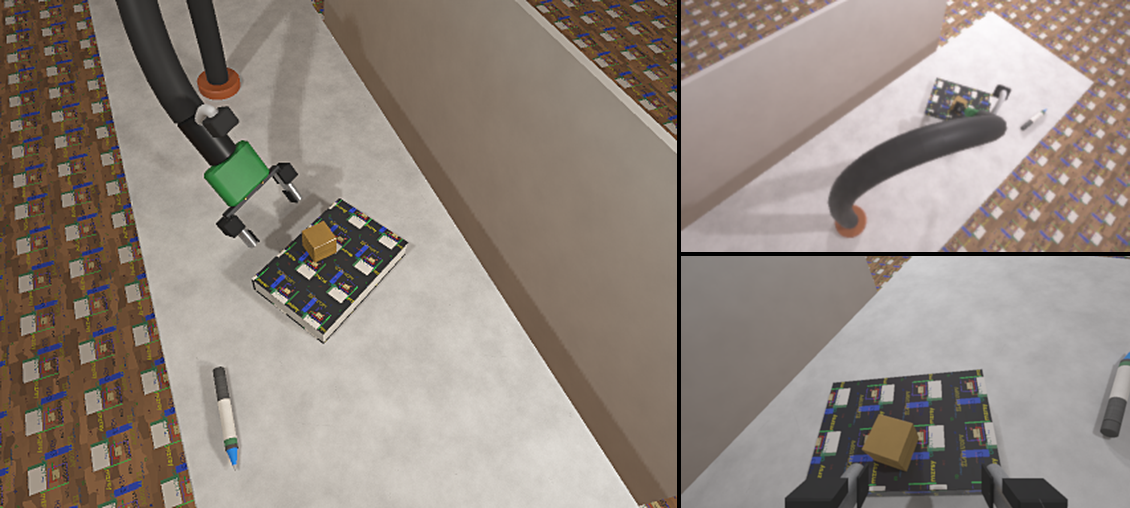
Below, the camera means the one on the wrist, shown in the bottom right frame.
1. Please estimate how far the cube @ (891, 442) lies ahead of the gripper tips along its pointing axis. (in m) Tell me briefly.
Depth-wise, along the approach, the cube @ (891, 442) lies in front of the fingers by 0.058 meters.
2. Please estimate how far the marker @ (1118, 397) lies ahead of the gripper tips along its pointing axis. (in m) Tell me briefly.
Depth-wise, along the approach, the marker @ (1118, 397) lies in front of the fingers by 0.111 meters.
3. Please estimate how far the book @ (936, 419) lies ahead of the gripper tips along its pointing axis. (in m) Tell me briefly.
Depth-wise, along the approach, the book @ (936, 419) lies in front of the fingers by 0.108 meters.
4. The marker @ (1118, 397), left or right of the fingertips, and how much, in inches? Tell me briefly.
The TCP must translate sideways to align with the marker @ (1118, 397), by 9.2 inches right.
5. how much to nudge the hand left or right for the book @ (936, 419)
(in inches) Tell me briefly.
The left/right displacement of the book @ (936, 419) relative to the tool tip is 0.6 inches right.
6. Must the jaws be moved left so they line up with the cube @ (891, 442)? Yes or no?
Yes.
